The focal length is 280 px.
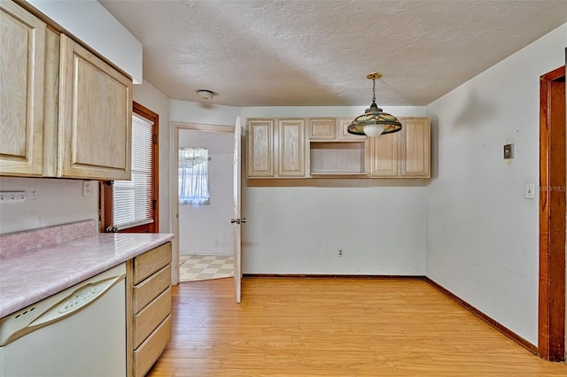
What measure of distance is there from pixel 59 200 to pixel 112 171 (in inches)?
15.0

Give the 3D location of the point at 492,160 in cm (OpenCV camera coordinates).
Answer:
(191, -25, 258)

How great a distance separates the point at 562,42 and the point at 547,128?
22.9 inches

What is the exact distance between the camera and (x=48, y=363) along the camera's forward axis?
1083mm

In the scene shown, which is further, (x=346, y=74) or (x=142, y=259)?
(x=346, y=74)

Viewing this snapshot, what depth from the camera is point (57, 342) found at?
3.70 ft

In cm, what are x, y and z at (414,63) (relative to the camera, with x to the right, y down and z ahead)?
(115, -110, 249)

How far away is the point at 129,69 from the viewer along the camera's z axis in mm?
2012

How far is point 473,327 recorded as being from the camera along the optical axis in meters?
2.54

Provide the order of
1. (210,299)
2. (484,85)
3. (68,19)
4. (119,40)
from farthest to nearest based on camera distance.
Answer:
(210,299) → (484,85) → (119,40) → (68,19)

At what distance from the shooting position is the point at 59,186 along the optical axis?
188 centimetres

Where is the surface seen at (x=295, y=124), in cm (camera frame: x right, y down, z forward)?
(15, -82, 359)

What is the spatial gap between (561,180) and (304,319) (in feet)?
7.57

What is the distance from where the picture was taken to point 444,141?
3406mm

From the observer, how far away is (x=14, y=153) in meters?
1.25

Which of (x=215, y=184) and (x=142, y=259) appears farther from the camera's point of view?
(x=215, y=184)

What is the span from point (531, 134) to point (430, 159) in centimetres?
141

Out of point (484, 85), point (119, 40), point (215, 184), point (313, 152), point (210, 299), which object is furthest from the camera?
point (215, 184)

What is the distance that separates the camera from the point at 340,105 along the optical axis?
3814 mm

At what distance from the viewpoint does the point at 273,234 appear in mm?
3926

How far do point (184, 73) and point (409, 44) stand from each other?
2.00m

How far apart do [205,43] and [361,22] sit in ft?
3.78

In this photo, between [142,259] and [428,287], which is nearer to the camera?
[142,259]
